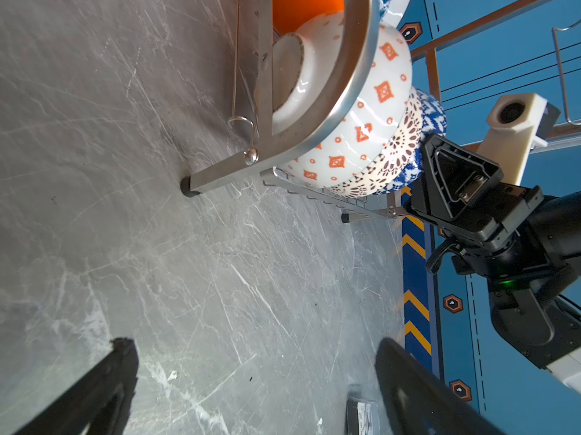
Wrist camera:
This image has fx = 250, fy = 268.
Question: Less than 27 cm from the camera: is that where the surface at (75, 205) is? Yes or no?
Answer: Yes.

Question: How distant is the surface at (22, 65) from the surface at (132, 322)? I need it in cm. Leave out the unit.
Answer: 15.4

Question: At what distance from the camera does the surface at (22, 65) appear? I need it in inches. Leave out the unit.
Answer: 4.5

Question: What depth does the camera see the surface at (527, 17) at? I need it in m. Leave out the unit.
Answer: 0.485

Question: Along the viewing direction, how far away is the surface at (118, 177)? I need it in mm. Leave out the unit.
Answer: 151

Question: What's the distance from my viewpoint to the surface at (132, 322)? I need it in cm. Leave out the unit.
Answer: 15.3

